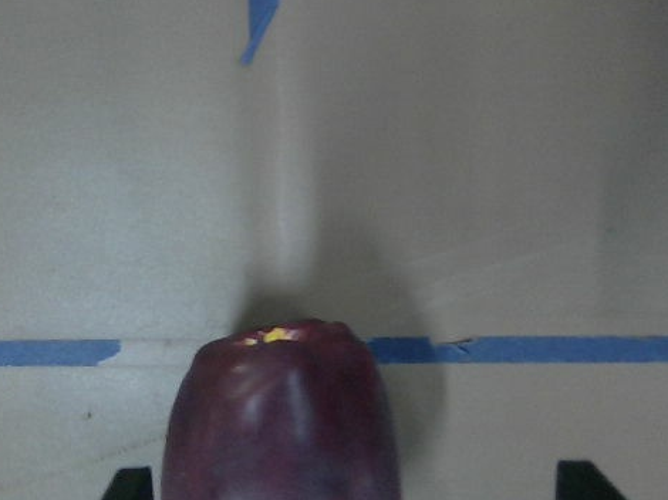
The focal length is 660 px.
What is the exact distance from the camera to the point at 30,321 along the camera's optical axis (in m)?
0.23

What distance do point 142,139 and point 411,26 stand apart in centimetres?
9.5

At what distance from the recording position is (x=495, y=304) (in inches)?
9.04

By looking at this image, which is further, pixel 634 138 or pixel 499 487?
pixel 499 487

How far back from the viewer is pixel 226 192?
8.74 inches

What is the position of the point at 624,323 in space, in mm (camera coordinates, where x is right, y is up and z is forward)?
(99, -25, 231)

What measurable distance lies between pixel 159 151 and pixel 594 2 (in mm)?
147

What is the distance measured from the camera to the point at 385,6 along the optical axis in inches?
8.26

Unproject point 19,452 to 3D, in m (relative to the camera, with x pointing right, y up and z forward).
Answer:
(-0.117, -0.076, 0.242)

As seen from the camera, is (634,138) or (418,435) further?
(418,435)

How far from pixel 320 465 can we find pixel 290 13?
0.458ft

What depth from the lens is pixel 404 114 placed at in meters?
0.22

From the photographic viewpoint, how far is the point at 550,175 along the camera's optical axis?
220mm

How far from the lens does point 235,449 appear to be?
0.625 feet

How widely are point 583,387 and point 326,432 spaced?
99mm

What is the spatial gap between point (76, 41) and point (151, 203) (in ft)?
0.19

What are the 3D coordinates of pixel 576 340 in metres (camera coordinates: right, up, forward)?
(0.083, -0.031, 0.232)

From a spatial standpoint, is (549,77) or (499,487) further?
(499,487)

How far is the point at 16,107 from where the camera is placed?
0.709ft

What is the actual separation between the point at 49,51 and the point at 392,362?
0.16 metres

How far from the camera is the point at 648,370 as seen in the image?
0.769 feet
